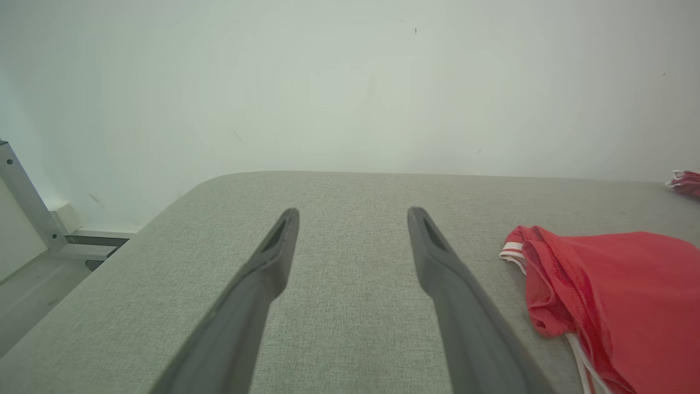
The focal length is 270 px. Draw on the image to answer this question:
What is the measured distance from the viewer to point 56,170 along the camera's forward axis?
718 millimetres

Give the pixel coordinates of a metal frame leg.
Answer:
[28, 202]

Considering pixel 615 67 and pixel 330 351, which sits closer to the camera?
pixel 330 351

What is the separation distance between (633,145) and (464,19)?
53.4 cm

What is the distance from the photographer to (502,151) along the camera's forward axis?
65.7 centimetres

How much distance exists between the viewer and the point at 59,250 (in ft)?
2.361

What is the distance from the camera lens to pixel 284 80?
0.594 metres

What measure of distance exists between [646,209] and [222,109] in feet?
2.708

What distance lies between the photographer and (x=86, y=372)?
0.190m

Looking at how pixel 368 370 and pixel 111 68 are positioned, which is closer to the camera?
pixel 368 370

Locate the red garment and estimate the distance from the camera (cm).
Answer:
(617, 295), 20.7 cm

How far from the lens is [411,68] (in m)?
0.574

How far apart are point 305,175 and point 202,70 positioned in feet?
1.219

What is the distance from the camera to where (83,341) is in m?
0.212

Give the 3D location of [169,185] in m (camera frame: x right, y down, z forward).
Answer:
(-0.507, -0.064, 0.733)

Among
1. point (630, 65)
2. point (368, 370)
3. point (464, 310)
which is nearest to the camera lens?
point (464, 310)

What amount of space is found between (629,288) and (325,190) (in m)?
0.359

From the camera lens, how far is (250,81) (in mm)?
598

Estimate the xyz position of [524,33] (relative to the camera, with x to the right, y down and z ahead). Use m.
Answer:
(0.356, -0.360, 0.531)
